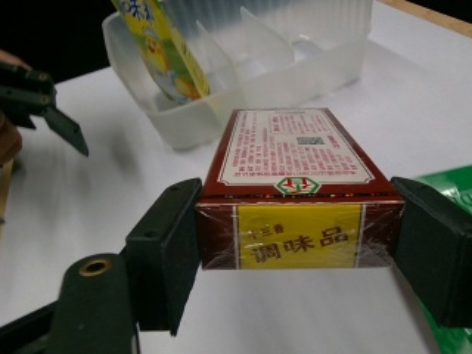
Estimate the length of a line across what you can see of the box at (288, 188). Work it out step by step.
Real span ≈ 5.2 cm
Opposite edges: (203, 189), (391, 187)
Span in pixels = √((391 - 203)² + (189 - 187)²) = 188 px
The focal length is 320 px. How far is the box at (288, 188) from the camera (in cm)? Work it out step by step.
Distance from the camera = focal length · real span / span in pixels = 320 · 5.2 / 188 = 8.9 cm
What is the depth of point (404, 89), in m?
0.315
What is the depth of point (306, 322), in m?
0.182
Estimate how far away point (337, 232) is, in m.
0.085
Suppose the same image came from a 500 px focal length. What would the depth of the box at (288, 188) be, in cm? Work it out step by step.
Distance from the camera = focal length · real span / span in pixels = 500 · 5.2 / 188 = 13.8 cm
